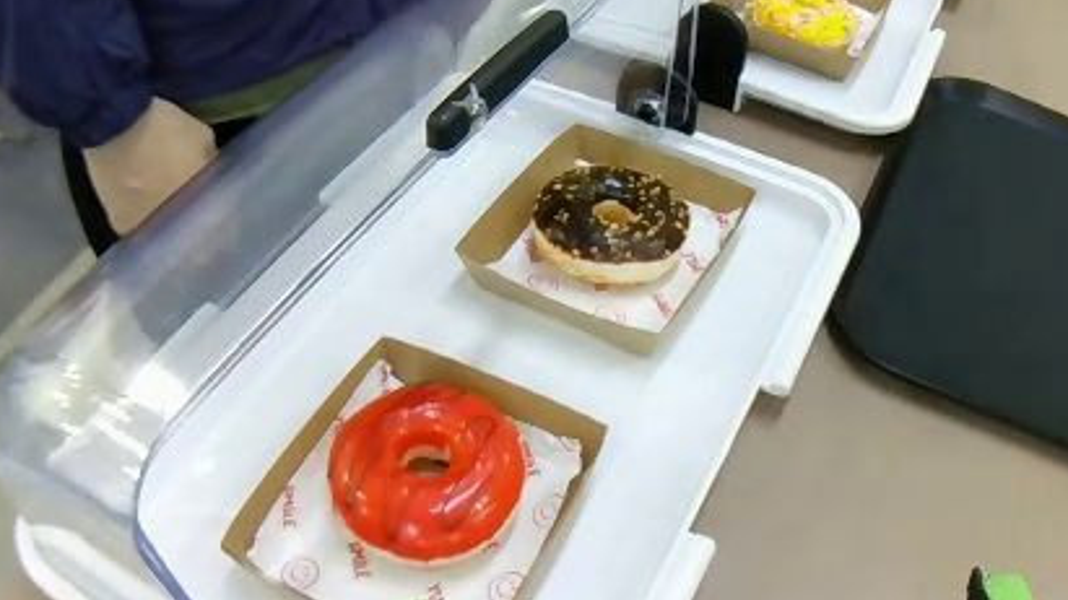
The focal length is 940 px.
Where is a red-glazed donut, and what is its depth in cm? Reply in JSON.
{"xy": [409, 512], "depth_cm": 40.5}
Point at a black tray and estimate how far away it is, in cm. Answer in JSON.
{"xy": [1027, 279], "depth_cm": 59.7}
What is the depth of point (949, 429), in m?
0.505
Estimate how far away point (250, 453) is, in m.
0.455
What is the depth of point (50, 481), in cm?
26.7
